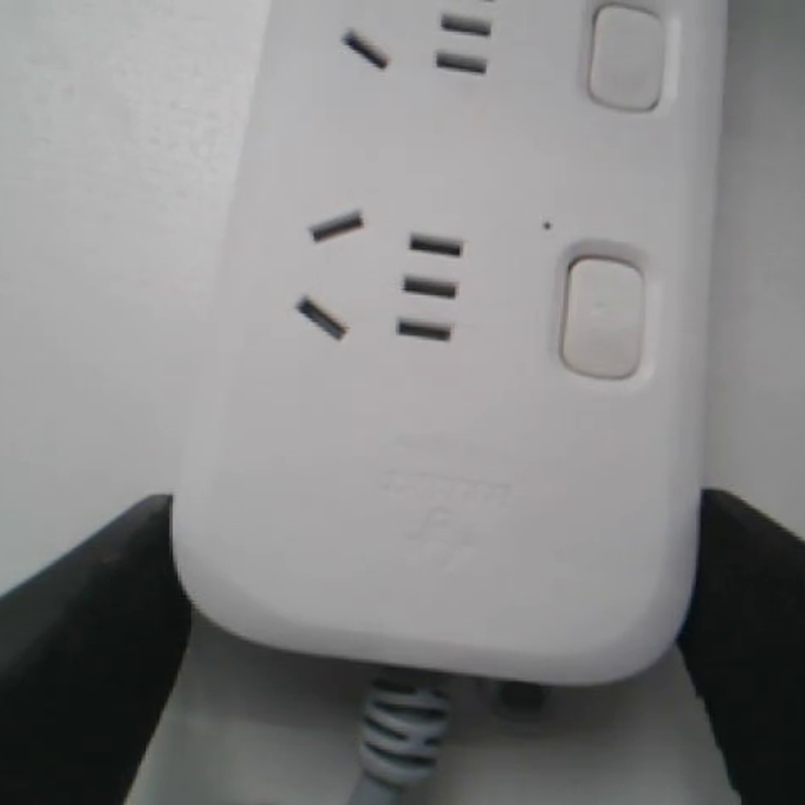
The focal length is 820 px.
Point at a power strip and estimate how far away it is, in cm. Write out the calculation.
Position in the image: (441, 473)
Opposite edges: (214, 317), (703, 345)
Apparent size = √((703 - 214)² + (345 - 317)²) = 490 px
Actual size ≈ 6.6 cm
Depth = focal length · actual size / apparent size = 820 · 6.6 / 490 = 11.0 cm
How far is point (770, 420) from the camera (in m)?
0.145
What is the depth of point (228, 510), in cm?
10.2
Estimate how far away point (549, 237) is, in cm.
11.5
